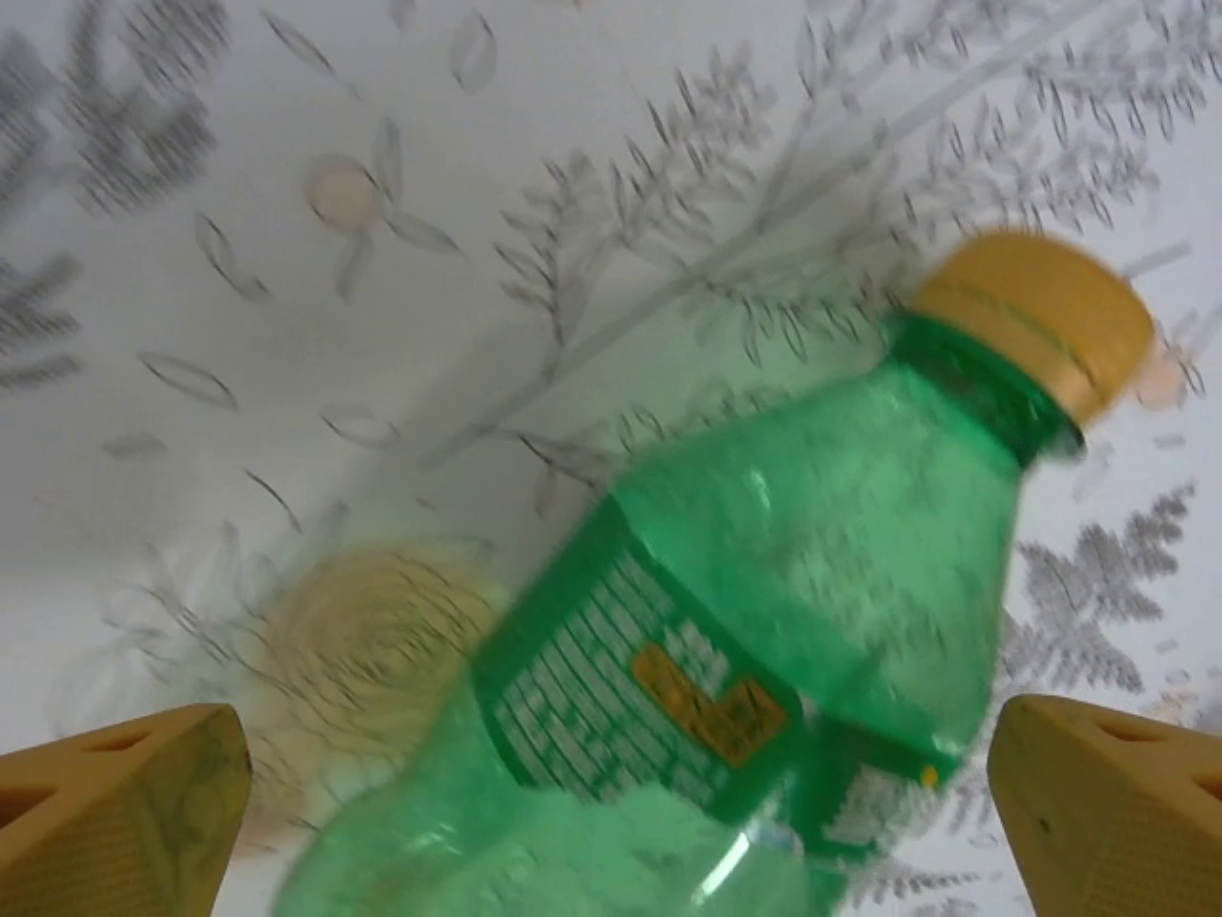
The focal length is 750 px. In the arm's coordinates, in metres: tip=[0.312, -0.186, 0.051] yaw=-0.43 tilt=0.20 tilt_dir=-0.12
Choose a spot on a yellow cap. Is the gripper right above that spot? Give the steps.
Yellow cap: at (1033, 297)
Where the gripper would land: (570, 570)
Error right in the picture ≈ 0.057 m
Error up in the picture ≈ 0.049 m
Picture right, in the arm's axes = (cos(yaw), sin(yaw)) = (cos(-0.43), sin(-0.43)) = (0.909, -0.417)
Picture up, in the arm's axes = (-sin(yaw), cos(yaw)) = (0.417, 0.909)
Move = error right × picture right + error up × picture up = 0.057 × (0.909, -0.417) + 0.049 × (0.417, 0.909) = (0.072, 0.021) m
New position = tip + move = (0.312, -0.186) + (0.072, 0.021) = (0.384, -0.165) m
Distance to move = √(0.072² + 0.021²) = 0.075 m
Lined up (within 0.02 m)? 0.075 ≥ 0.02, so no
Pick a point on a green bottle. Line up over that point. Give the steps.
Green bottle: at (707, 717)
Where the gripper would land: (570, 570)
Error right in the picture ≈ 0.010 m
Error up in the picture ≈ 0.007 m, after correcting for the viewing angle (in raw pixels, the point is below the landing spot)
Picture right, in the arm's axes = (cos(yaw), sin(yaw)) = (cos(-0.43), sin(-0.43)) = (0.909, -0.417)
Picture up, in the arm's axes = (-sin(yaw), cos(yaw)) = (0.417, 0.909)
Move = error right × picture right + error up × picture up = 0.010 × (0.909, -0.417) + 0.007 × (0.417, 0.909) = (0.012, 0.002) m
New position = tip + move = (0.312, -0.186) + (0.012, 0.002) = (0.324, -0.184) m
Distance to move = √(0.012² + 0.002²) = 0.012 m
Already lined up (within 0.02 m)? 0.012 < 0.02, so yes
